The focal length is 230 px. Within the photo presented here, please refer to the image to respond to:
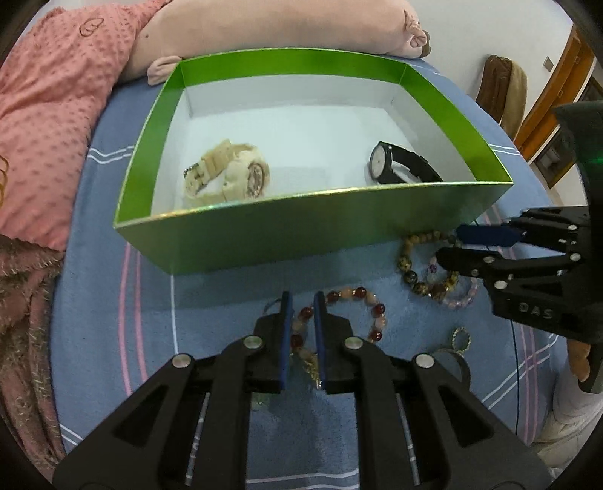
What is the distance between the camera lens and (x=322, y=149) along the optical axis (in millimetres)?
208

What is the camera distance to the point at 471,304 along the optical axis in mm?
156

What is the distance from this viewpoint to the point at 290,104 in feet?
0.78

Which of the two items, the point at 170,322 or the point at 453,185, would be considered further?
the point at 170,322

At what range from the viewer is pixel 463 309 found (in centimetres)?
15.3

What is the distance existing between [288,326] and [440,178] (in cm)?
19.0

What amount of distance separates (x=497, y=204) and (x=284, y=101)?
276 millimetres

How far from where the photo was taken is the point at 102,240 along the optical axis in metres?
0.15

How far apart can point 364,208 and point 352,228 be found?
2.2 centimetres

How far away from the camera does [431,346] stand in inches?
5.50

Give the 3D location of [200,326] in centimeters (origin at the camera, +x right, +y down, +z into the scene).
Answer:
(-6.5, 5.3, 13.4)

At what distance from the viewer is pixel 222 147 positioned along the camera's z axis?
174mm

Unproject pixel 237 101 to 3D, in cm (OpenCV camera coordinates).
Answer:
(-7.3, -16.2, 22.1)

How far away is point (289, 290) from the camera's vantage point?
15.1 centimetres

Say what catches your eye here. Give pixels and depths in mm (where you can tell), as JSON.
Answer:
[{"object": "green box", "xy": [286, 229], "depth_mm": 119}, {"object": "red-and-peach bead bracelet", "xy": [361, 305]}, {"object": "brown bead bracelet", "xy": [407, 263]}, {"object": "cream watch", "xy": [230, 176], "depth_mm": 137}, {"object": "pink blanket", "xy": [49, 112]}, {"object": "small ring", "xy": [461, 339]}]

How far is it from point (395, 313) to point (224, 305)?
0.384ft

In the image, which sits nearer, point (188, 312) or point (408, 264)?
point (188, 312)
